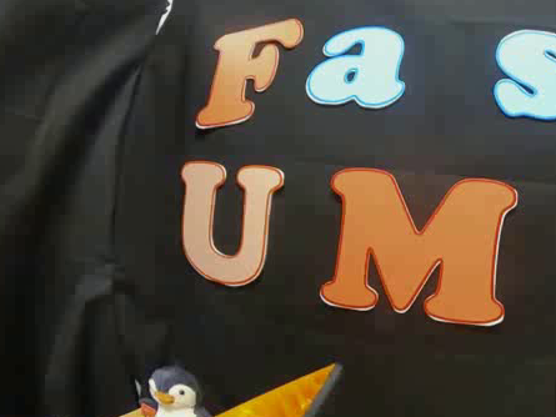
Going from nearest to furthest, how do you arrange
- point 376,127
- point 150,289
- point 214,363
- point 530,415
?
point 530,415 < point 376,127 < point 214,363 < point 150,289

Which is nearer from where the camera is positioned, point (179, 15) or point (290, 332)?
point (290, 332)

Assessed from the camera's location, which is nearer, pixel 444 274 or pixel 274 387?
pixel 444 274

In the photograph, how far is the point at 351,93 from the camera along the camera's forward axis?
2.724 ft

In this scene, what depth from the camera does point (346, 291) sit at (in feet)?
2.513

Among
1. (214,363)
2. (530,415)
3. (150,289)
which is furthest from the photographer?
(150,289)

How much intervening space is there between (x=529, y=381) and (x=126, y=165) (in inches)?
44.04

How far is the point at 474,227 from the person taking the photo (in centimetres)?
66.2

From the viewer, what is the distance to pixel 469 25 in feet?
2.412

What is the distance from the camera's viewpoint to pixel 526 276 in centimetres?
60.8

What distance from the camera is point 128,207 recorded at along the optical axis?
3.540 ft

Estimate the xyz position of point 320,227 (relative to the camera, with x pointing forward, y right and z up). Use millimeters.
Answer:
(810, 83, -43)

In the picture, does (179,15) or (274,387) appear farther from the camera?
(179,15)

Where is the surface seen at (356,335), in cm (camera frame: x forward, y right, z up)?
(74.6, 13.5, -27.8)

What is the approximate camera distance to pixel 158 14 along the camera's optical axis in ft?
3.958

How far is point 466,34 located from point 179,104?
29.61 inches

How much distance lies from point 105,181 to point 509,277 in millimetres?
1010

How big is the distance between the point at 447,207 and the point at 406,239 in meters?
0.101

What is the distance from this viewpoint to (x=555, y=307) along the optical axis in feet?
1.887

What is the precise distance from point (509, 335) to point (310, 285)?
395 millimetres

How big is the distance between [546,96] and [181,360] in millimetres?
1084

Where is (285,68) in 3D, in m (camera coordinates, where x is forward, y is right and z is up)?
(0.931, -0.005, 0.374)

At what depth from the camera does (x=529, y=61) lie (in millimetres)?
659
